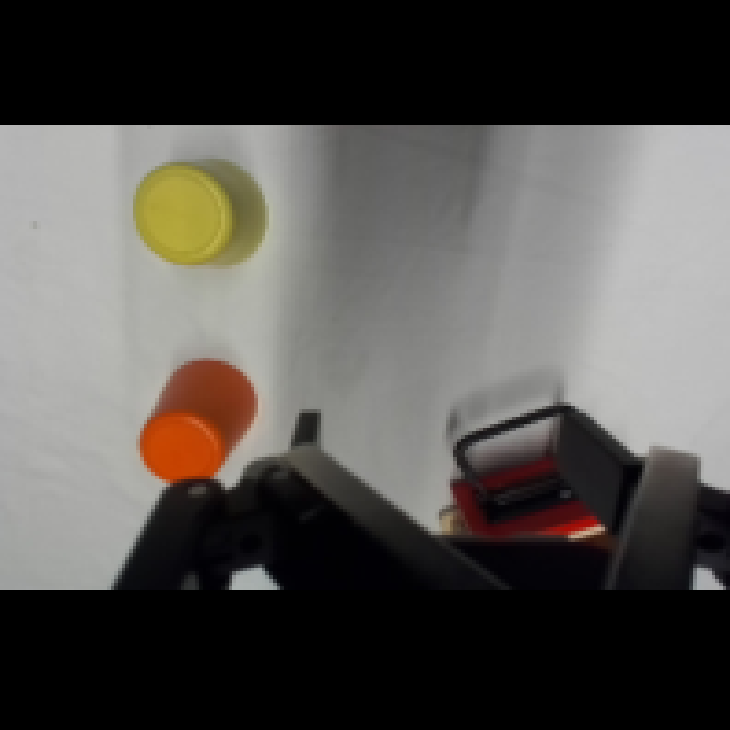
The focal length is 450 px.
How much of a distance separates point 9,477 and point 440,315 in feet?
1.30

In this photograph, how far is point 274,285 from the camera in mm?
348

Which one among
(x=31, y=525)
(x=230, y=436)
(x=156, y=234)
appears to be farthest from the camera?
(x=31, y=525)

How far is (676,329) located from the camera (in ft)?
1.26

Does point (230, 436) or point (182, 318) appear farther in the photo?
point (182, 318)

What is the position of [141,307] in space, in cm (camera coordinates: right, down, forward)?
(-17.6, -4.5, 34.5)

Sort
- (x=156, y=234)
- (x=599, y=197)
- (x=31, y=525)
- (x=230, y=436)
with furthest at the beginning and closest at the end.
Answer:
1. (x=31, y=525)
2. (x=599, y=197)
3. (x=230, y=436)
4. (x=156, y=234)

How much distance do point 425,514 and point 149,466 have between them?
25.1cm

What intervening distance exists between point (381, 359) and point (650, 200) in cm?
24.2

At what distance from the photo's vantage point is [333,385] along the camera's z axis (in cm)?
37.8

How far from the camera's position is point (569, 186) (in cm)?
34.3

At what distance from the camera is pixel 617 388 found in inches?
15.71

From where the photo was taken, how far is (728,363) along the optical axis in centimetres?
39.8

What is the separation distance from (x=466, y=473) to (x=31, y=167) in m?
0.39

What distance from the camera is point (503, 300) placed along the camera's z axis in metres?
0.37

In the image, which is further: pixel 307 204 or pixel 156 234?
pixel 307 204

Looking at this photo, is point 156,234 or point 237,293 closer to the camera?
point 156,234

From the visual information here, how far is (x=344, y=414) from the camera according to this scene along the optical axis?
1.271 ft

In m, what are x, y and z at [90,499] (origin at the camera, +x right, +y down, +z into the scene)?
(-0.246, 0.121, 0.393)

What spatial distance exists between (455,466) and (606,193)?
10.06 inches

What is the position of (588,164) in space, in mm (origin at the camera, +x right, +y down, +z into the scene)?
(167, -151, 339)

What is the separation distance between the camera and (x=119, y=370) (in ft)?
1.18

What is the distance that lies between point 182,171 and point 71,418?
0.25m
